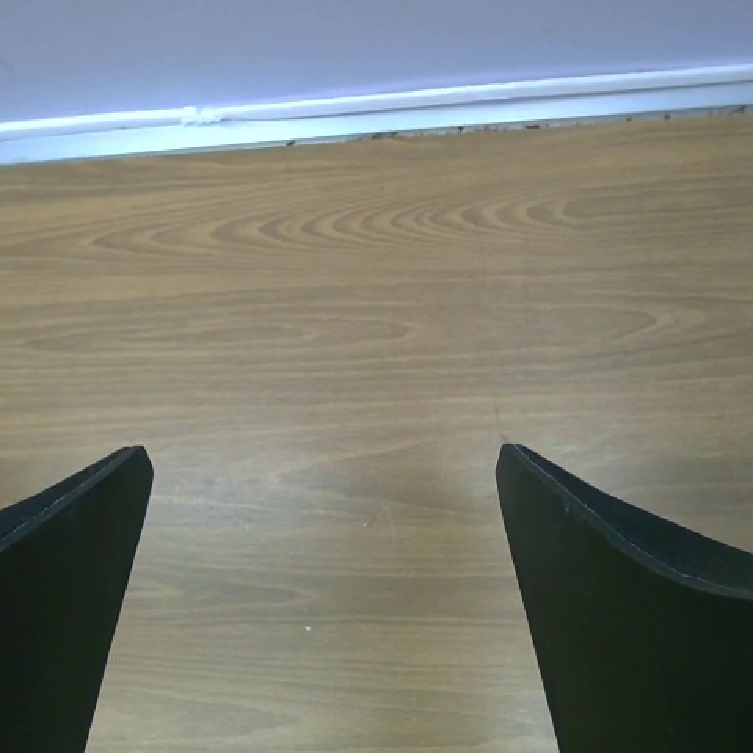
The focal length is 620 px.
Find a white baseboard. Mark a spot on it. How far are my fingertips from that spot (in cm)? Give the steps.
Where the fingertips would meet: pixel (319, 461), depth ≈ 14.9 cm
White baseboard: pixel (185, 129), depth ≈ 45.6 cm
Ahead = object depth - fingertip depth = 45.6 - 14.9 = 30.7 cm
Right of the fingertips ≈ -11.2 cm
Down from the fingertips ≈ -20.6 cm
Straight-line distance = √(ahead² + right² + down²) = √(30.7² + (-11.2)² + (-20.6)²) = 38.6 cm
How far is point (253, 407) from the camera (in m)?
0.408
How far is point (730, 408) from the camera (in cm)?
36.3
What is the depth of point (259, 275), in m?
0.424
